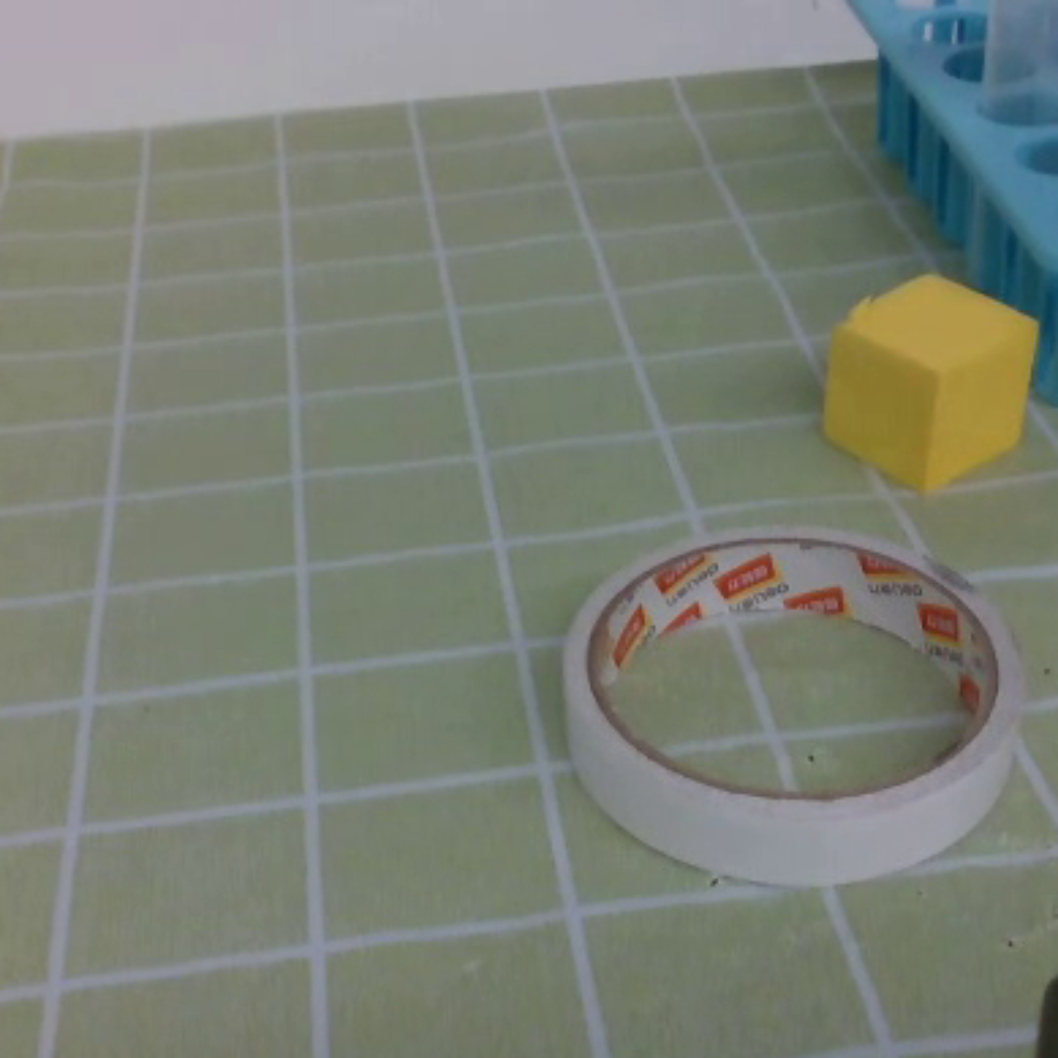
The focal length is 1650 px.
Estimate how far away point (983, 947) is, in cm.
32.0
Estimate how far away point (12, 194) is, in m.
0.626
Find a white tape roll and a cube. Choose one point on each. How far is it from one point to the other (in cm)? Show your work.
White tape roll: at (765, 836), depth ~ 32.9 cm
Cube: at (928, 360), depth ~ 42.3 cm
Offset across the image ~ 12.5 cm
Depth offset = 42.3 - 32.9 = 9.4 cm
Straight-line distance = sqrt(offset across the image**2 + depth offset**2) = sqrt(12.5**2 + 9.4**2) = 15.6 cm
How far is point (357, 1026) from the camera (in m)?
0.313
